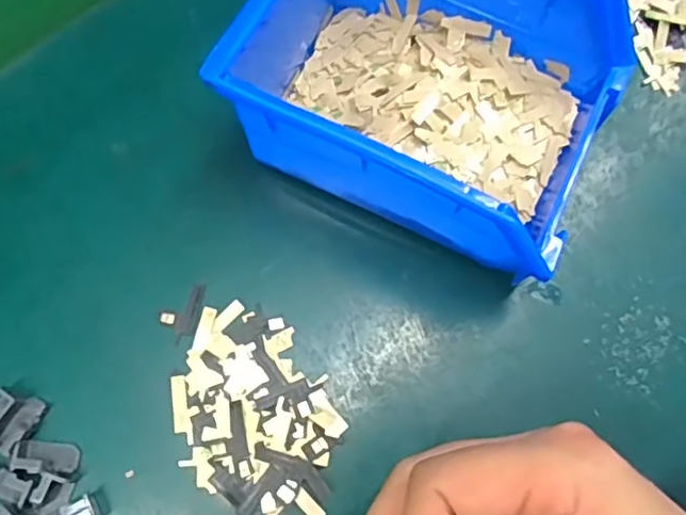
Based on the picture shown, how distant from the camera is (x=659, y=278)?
270 millimetres

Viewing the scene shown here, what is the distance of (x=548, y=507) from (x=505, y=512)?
10mm

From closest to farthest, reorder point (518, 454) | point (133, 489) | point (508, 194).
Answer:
point (518, 454) → point (133, 489) → point (508, 194)

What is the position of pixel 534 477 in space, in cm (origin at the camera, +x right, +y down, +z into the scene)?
(4.7, 5.5, 15.4)

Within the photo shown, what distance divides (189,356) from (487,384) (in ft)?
0.40

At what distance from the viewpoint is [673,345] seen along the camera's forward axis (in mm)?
263

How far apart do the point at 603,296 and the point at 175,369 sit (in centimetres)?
18.2

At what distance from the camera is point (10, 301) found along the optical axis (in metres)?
0.26

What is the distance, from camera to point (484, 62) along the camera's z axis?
0.880 ft

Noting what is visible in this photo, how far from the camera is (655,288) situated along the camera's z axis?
268 mm

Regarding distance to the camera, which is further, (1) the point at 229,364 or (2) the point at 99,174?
(2) the point at 99,174

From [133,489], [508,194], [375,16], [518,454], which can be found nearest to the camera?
[518,454]

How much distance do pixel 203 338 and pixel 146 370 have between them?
25mm

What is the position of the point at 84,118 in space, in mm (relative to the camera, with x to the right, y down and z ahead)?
(-117, -63, 282)

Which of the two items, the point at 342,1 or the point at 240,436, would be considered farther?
the point at 342,1

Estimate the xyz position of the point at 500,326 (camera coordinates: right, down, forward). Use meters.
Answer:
(0.066, 0.029, 0.261)

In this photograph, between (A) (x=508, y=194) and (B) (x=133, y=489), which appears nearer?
(B) (x=133, y=489)

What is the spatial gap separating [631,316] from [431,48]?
14.2cm

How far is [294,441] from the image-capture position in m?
0.24

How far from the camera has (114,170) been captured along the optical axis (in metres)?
0.28

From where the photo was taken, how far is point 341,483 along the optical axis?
23.7 cm

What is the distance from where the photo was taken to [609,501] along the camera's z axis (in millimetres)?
150

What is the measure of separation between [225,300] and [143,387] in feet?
0.15
